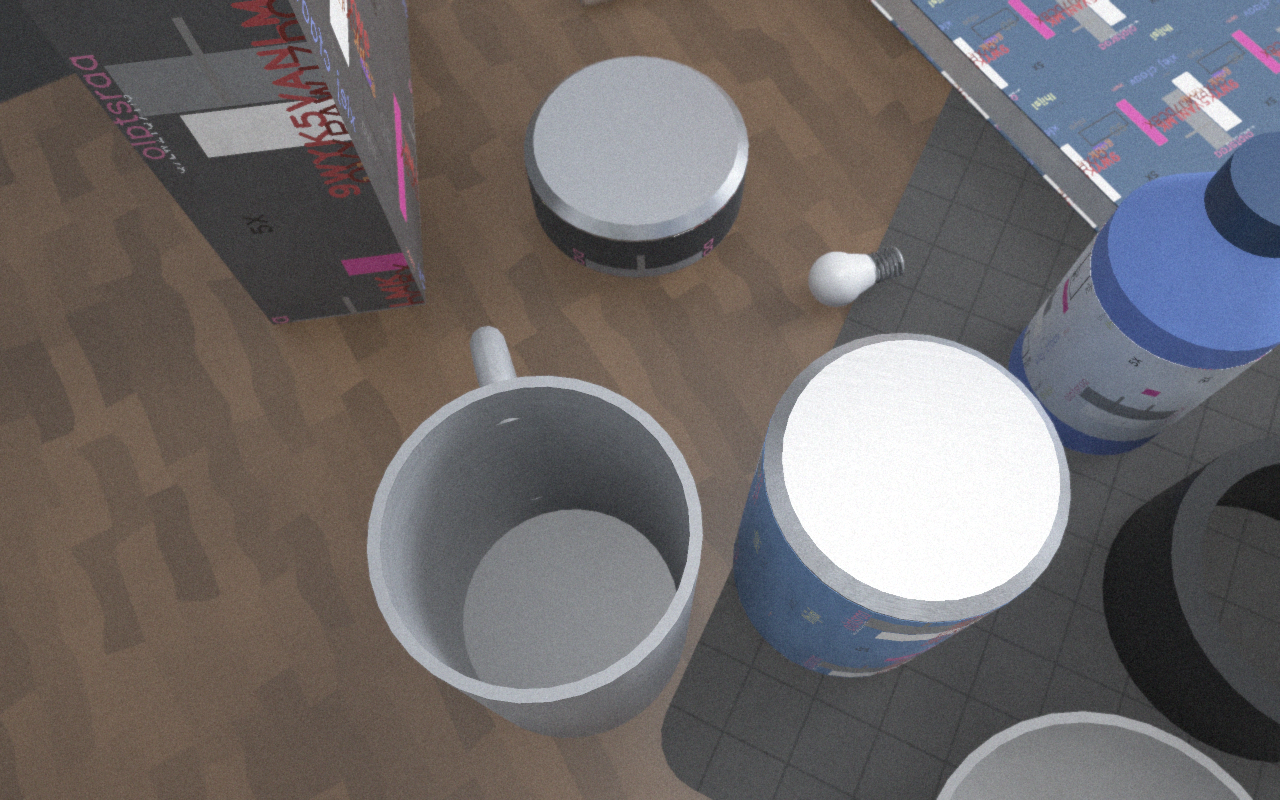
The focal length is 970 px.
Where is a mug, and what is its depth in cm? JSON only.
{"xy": [539, 548], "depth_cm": 33.6}
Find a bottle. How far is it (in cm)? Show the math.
Position in the image: (1161, 305)
Endpoints: (1114, 212), (1235, 375)
Size in the image = √((1235 - 1114)² + (375 - 212)²) = 203 px
Real size ≈ 5.9 cm
Depth = focal length × real size / size in the image = 970 × 5.9 / 203 = 28.2 cm
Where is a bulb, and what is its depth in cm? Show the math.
Position in the image: (852, 274)
Endpoints: (811, 291), (896, 249)
Size in the image = √((896 - 811)² + (291 - 249)²) = 95 px
Real size ≈ 3.7 cm
Depth = focal length × real size / size in the image = 970 × 3.7 / 95 = 37.8 cm
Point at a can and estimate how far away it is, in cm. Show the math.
Position in the image: (896, 503)
Endpoints: (809, 365), (963, 628)
Size in the image = √((963 - 809)² + (628 - 365)²) = 305 px
Real size ≈ 7.2 cm
Depth = focal length × real size / size in the image = 970 × 7.2 / 305 = 22.9 cm
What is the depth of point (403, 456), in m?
0.236
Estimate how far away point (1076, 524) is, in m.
0.340
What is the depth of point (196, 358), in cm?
37.1
